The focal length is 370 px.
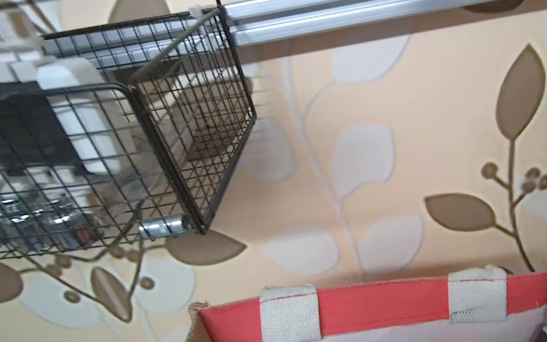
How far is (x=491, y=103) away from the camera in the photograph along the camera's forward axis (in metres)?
0.316

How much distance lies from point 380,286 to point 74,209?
7.19 inches

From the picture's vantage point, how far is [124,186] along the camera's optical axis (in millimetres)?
230

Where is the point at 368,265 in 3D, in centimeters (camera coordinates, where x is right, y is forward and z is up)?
(10.9, 41.0, -10.1)

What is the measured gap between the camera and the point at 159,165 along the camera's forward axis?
0.224 metres

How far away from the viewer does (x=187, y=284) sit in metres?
0.474

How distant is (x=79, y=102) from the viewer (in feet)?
0.668

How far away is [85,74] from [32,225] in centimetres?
10.1

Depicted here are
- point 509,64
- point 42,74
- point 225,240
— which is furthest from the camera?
point 225,240

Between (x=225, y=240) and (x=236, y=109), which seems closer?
(x=236, y=109)

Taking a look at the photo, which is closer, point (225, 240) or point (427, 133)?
point (427, 133)

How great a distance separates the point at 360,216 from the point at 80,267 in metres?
0.323

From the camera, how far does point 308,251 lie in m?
0.422

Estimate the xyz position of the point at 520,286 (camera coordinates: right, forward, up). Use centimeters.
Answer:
(15.7, 20.3, -6.9)

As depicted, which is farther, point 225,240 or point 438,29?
point 225,240

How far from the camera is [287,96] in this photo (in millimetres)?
364

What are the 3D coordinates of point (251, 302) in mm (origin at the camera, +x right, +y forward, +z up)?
(-12, 257, -82)

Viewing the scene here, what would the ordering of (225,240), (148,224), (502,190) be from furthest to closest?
(225,240)
(502,190)
(148,224)

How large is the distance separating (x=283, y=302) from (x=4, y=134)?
168mm

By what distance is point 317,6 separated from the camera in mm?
311

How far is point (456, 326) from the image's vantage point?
225mm

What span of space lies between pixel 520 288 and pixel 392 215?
18.3 cm
